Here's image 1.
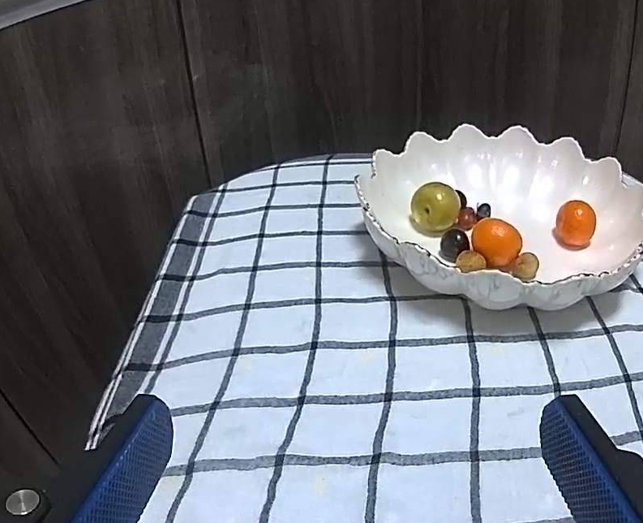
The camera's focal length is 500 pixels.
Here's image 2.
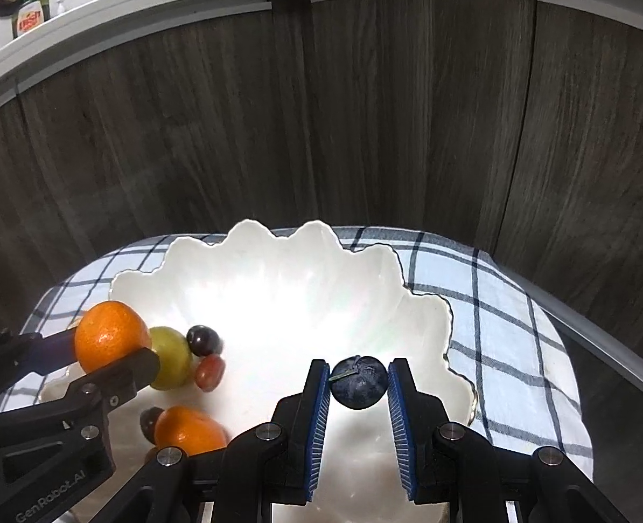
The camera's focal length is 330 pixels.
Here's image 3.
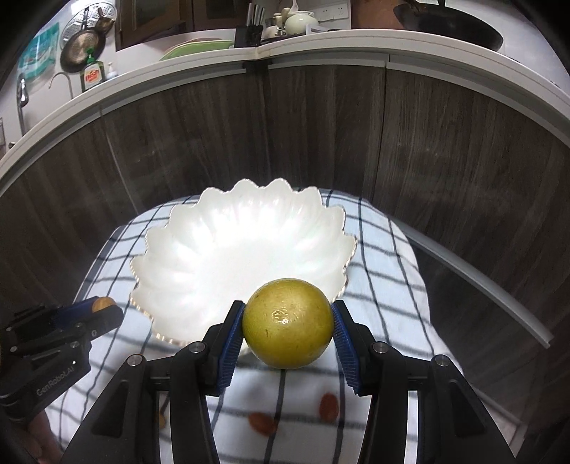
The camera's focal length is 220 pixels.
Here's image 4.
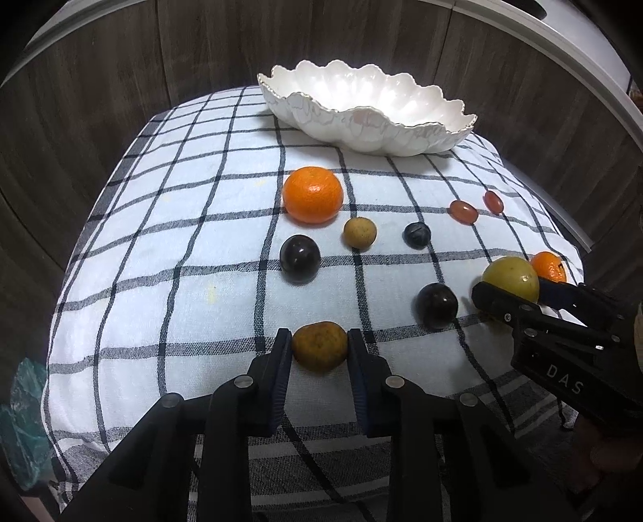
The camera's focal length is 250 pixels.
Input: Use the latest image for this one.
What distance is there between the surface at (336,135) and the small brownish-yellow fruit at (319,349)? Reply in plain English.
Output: Roughly 7.8 inches.
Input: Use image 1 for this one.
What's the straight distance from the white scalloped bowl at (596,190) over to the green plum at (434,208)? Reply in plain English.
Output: I get 7.3 inches.
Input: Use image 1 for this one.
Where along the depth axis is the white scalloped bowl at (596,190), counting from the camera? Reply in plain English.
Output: Estimated at 18.5 inches.
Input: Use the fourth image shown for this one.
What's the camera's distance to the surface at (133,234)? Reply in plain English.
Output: The surface at (133,234) sits about 6.6 inches away.
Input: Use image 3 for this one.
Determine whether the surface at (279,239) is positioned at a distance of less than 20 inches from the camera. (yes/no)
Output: Yes.
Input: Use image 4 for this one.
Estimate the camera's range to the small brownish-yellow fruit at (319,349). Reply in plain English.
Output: Around 4.2 inches.
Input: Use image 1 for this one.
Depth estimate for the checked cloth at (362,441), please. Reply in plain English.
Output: Depth: 12.2 inches.
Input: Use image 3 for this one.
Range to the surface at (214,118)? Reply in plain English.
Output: It's roughly 19.6 inches from the lens.
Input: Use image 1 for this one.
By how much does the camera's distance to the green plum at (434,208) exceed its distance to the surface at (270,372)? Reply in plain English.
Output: Around 3.9 inches, I think.
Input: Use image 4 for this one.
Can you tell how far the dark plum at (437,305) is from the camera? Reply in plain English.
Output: It's about 5.2 inches away.
